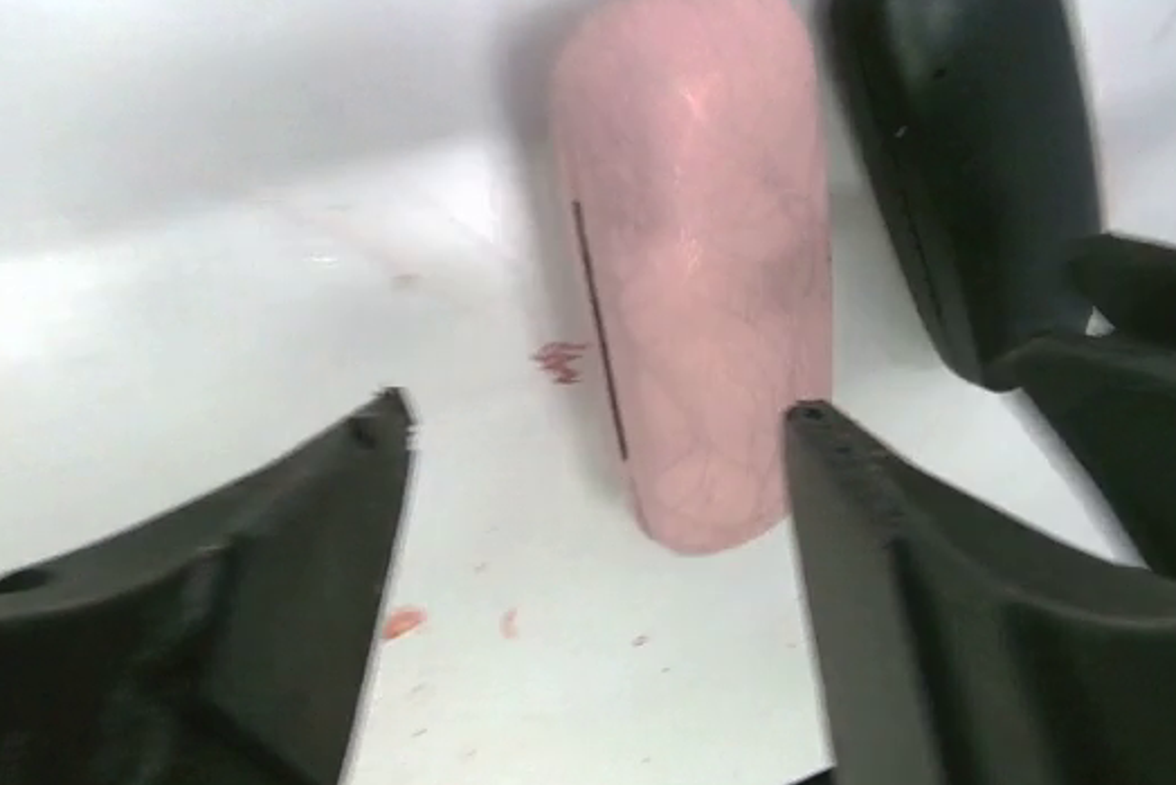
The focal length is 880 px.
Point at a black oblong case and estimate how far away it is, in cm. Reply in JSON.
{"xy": [952, 39], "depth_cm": 22.0}
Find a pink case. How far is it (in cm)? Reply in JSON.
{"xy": [686, 93], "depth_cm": 19.3}
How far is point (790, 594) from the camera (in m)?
0.33
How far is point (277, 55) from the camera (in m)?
0.19
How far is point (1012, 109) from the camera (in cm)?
23.4
